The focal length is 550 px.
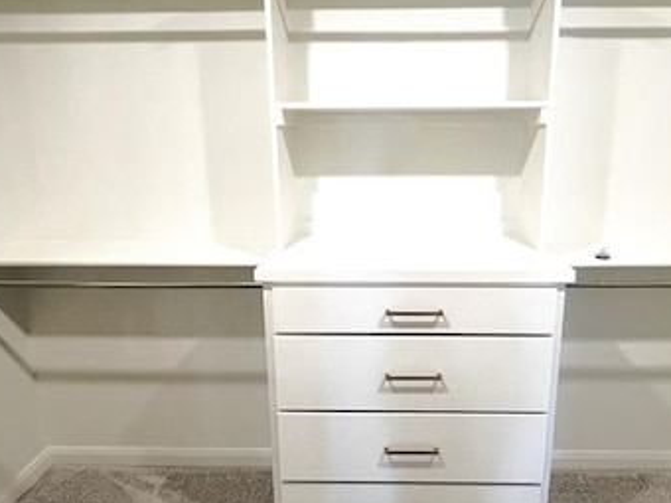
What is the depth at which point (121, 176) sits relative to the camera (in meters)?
2.02

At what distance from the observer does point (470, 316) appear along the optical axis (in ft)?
4.87

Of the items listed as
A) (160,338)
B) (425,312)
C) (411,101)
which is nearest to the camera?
(425,312)

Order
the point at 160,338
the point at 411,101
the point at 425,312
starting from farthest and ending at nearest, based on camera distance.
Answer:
the point at 160,338 > the point at 411,101 > the point at 425,312

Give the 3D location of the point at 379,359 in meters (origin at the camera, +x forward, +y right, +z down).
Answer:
(1.54, 0.13, 0.31)

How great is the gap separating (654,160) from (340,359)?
1.29 meters

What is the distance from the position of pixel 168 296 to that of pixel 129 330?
0.21m

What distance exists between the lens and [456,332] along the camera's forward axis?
1.50m

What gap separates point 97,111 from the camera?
198 cm

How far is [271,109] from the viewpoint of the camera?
1573 mm

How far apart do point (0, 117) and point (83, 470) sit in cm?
137

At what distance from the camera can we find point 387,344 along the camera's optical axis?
60.3 inches

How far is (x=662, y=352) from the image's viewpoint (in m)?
1.97

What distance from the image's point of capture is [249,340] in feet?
7.01

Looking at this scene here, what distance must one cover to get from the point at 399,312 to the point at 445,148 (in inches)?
25.9

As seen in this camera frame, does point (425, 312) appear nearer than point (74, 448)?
Yes

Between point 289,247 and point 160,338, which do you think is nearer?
point 289,247

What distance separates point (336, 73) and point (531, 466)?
138cm

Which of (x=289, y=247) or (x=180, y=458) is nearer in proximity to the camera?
(x=289, y=247)

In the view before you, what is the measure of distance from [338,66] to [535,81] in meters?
0.65

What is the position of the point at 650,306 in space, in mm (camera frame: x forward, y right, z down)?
(1931, 1170, 204)

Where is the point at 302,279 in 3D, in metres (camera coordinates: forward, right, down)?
(1.50, -0.08, 0.07)

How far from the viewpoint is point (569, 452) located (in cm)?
210
